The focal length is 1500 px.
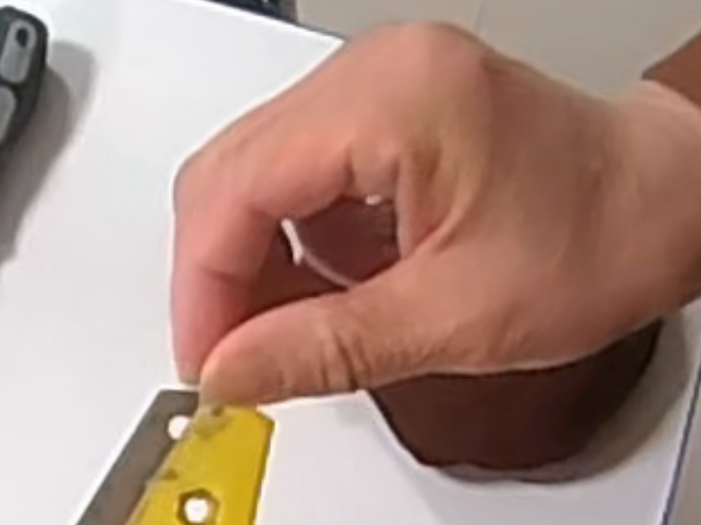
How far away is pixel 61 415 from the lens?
0.53 metres

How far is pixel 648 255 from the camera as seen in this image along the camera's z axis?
0.30m

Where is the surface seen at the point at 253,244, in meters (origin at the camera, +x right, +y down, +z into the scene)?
(-0.019, -0.003, 0.293)

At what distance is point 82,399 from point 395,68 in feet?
0.92

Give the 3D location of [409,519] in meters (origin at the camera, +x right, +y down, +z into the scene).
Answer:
(0.019, 0.086, 0.500)

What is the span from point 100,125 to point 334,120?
28.7 cm

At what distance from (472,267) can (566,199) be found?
22mm

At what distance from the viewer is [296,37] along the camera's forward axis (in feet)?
1.86

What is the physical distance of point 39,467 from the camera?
1.703 ft

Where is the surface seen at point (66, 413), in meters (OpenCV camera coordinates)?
(-0.100, 0.053, 0.526)

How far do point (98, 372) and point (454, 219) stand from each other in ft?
0.89

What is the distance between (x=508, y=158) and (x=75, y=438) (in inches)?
11.21

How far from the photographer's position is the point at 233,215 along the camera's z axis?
289 millimetres

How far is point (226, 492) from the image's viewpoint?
323 mm

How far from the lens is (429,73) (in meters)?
0.28

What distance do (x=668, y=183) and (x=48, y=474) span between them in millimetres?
291

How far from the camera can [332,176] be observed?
0.930ft

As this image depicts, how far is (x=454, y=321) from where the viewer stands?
0.29m
